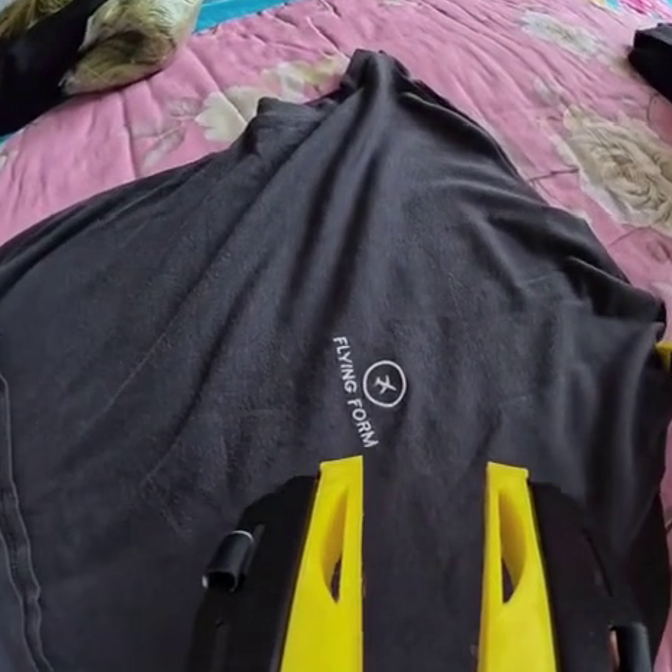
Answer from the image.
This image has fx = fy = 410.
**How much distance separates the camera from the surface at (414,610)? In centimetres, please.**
16.9 cm, roughly.

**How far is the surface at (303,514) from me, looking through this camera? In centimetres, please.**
About 9.2 cm.

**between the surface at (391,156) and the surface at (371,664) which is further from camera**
The surface at (391,156) lies farther out.

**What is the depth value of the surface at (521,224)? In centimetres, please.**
Approximately 27.1 cm.

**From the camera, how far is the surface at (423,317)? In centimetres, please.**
Roughly 24.0 cm.

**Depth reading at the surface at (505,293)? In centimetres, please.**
Close to 25.0 cm.

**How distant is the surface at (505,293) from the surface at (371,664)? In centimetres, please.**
It comes to 23.5 cm.

